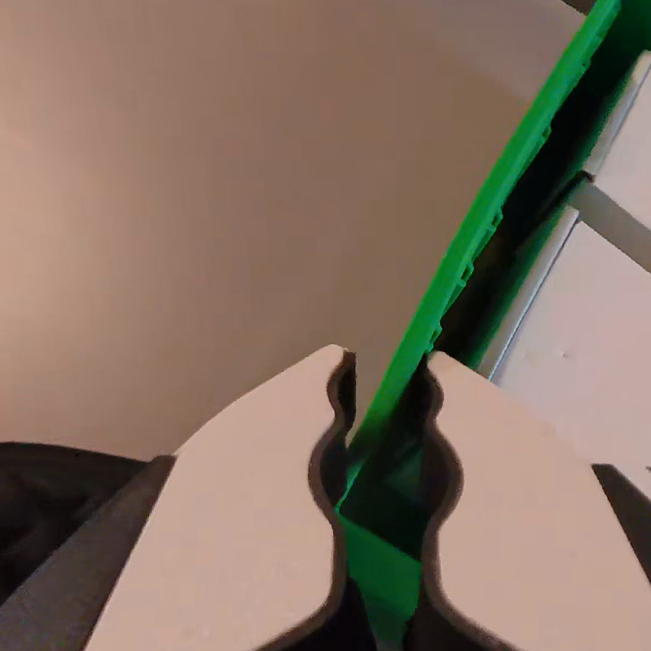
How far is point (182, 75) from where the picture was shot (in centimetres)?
27.3

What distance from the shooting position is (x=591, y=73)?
0.296 meters

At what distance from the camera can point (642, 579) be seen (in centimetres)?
6.9

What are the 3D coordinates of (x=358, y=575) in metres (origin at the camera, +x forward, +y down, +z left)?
(0.138, 0.059, -0.008)

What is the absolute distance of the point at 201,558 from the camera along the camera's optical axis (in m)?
0.077

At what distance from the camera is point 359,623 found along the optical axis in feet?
0.537

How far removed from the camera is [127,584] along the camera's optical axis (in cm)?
7.4

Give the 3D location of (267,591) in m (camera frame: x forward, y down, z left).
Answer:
(0.072, 0.032, 0.007)

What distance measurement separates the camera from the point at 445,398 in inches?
4.25

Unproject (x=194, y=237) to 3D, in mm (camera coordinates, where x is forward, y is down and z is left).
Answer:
(237, -30, 46)

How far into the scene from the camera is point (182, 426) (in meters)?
0.201

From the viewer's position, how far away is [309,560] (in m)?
0.076
